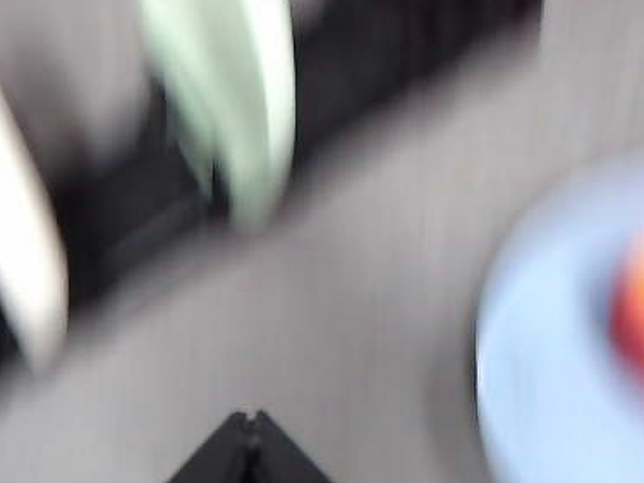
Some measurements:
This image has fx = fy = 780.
> Does the plate fall at a range of less than 80 centimetres from the camera?
Yep.
> At what distance from the camera does point <605, 475> appear in centimeters?
36.4 centimetres.
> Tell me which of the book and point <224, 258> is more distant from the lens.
Not in view.
> How far from the camera would you say point <79, 452> is in centimeters?
42.9 centimetres.
